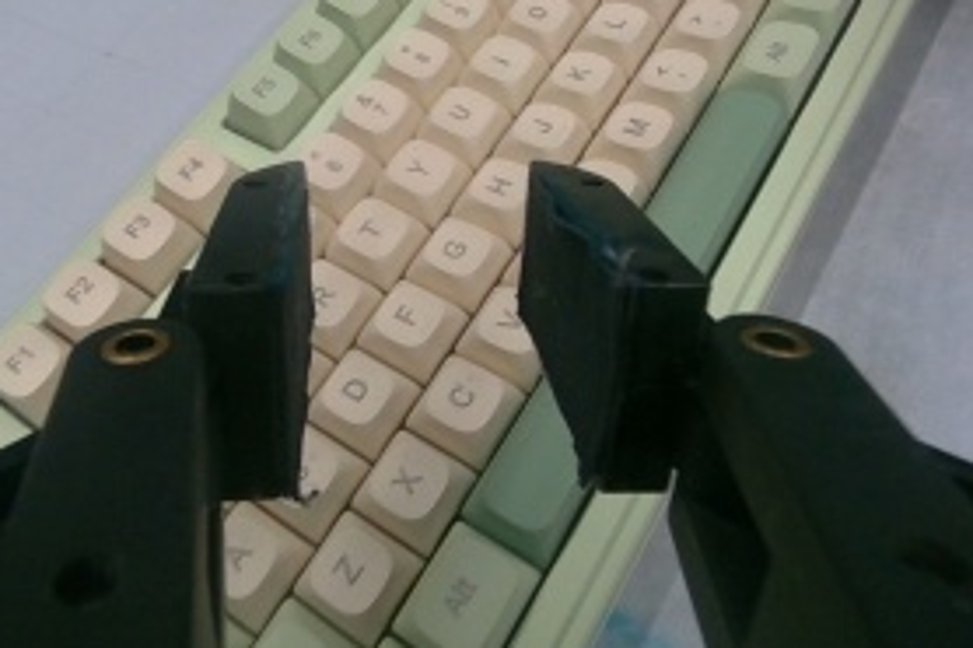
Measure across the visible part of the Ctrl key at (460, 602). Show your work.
Actual size ≈ 1.7 cm
Edge pixels: (420, 578), (510, 632)
Apparent size = √((510 − 420)² + (632 − 578)²) = 105 px
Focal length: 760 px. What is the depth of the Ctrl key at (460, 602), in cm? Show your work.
Depth = focal length × actual size / apparent size = 760 × 1.7 / 105 = 12.3 cm
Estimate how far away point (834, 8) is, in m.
0.181
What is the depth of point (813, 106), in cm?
17.5
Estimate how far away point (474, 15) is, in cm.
19.5
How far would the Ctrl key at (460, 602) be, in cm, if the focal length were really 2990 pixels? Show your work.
Depth = focal length × actual size / apparent size = 2990 × 1.7 / 105 = 48.4 cm
